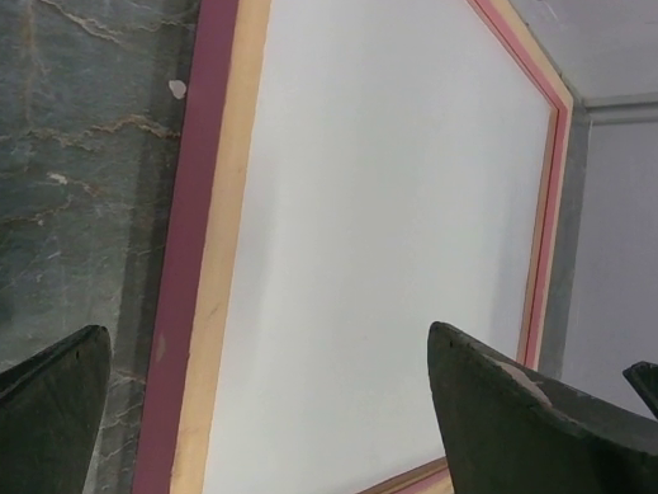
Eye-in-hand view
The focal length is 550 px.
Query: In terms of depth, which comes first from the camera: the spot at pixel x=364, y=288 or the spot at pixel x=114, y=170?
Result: The spot at pixel x=114, y=170.
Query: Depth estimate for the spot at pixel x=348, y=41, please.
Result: Approx. 26.4 centimetres.
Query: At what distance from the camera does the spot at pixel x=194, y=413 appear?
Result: Approx. 17.9 centimetres.
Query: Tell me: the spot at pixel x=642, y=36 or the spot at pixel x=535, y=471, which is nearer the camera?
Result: The spot at pixel x=535, y=471.
